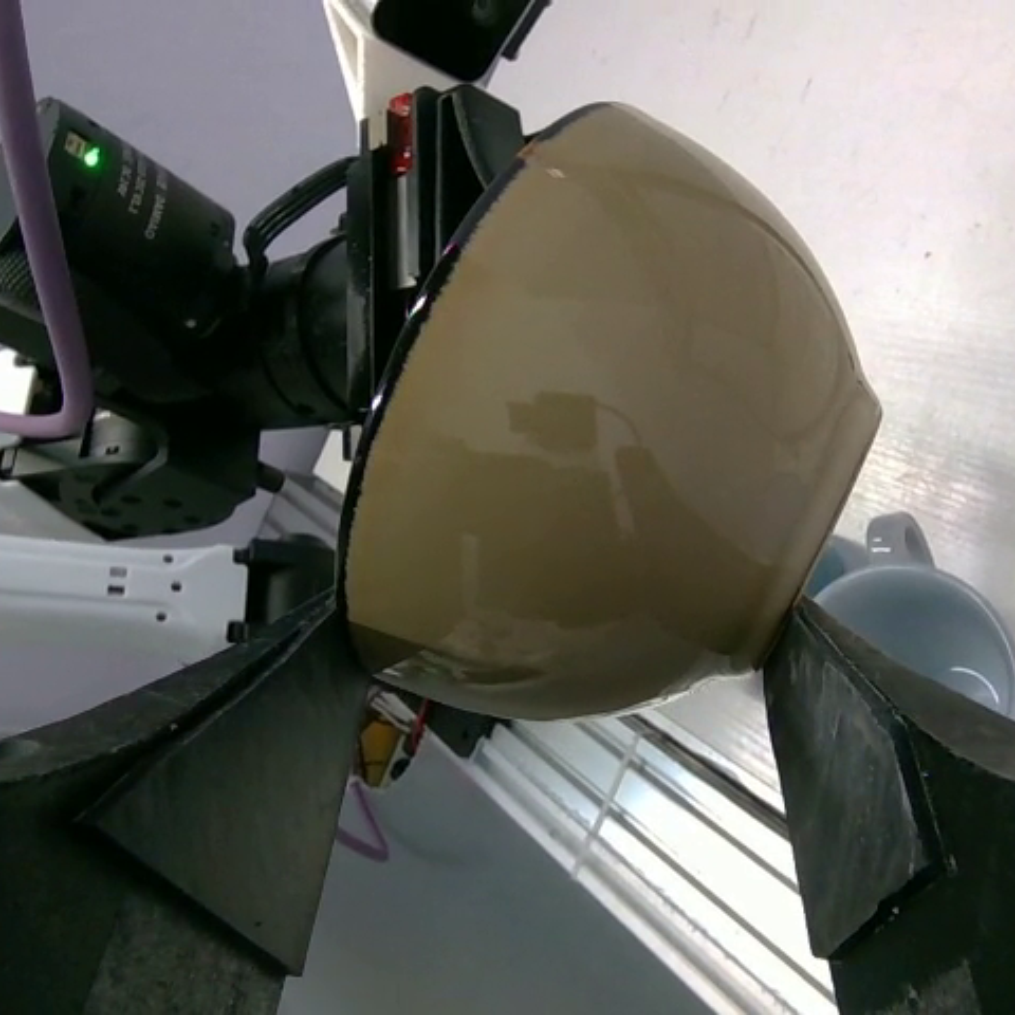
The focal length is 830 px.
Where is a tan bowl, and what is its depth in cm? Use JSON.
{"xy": [616, 438], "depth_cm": 10.7}
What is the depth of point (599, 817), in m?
0.46
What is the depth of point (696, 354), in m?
0.11
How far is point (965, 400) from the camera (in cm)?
39.6
